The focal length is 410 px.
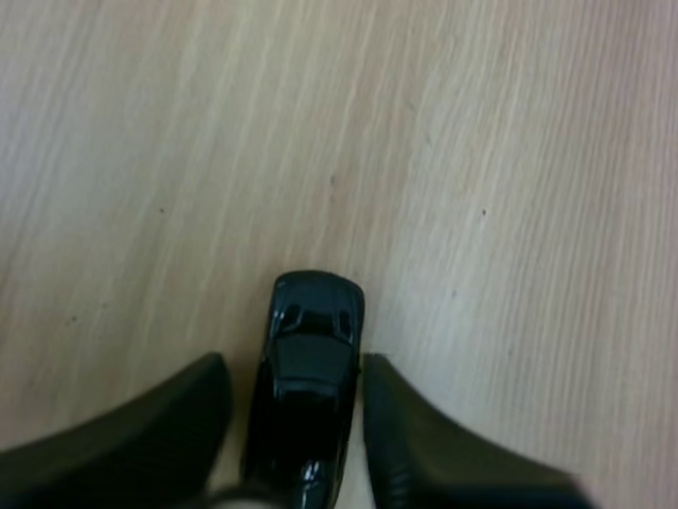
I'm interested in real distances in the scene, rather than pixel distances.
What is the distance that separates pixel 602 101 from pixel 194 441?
0.567 ft

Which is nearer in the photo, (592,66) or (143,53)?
(143,53)

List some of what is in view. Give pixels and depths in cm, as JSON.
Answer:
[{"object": "small glossy black toy car", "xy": [307, 371], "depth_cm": 10.7}]

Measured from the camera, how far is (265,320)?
0.411 ft

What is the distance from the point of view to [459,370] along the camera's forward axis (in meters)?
0.134

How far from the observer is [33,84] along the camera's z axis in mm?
119

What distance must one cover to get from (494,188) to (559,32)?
66mm

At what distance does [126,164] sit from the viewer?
0.401 feet

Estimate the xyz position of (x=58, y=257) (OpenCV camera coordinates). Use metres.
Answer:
(-0.082, 0.000, 0.117)

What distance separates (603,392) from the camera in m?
0.142

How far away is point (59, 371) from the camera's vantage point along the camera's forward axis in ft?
0.378

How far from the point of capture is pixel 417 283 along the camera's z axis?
134 mm

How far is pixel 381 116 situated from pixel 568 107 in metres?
0.070

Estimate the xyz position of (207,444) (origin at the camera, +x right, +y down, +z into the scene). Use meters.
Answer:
(-0.032, 0.044, 0.097)

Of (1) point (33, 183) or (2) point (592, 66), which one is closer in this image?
(1) point (33, 183)

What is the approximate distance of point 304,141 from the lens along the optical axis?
13.1cm

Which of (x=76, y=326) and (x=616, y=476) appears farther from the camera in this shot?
(x=616, y=476)
